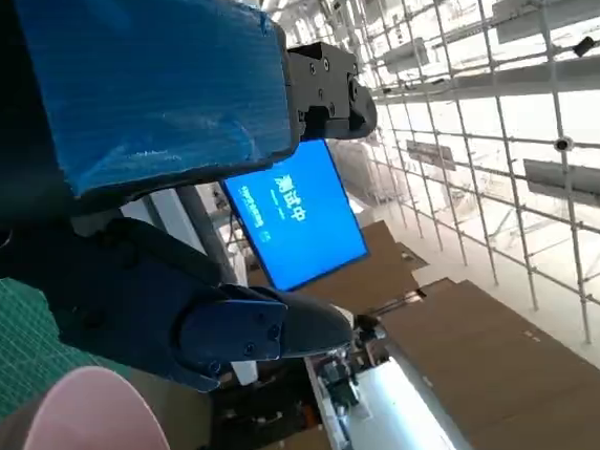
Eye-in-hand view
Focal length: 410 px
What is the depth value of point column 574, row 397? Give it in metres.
Estimated at 2.08 metres.
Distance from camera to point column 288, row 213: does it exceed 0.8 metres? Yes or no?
Yes.
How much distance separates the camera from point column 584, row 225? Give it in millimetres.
About 2905 millimetres from the camera.
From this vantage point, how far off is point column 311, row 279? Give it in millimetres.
Close to 1385 millimetres.
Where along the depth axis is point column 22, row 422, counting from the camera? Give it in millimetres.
Roughly 250 millimetres from the viewpoint.
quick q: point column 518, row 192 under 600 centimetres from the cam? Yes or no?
Yes.
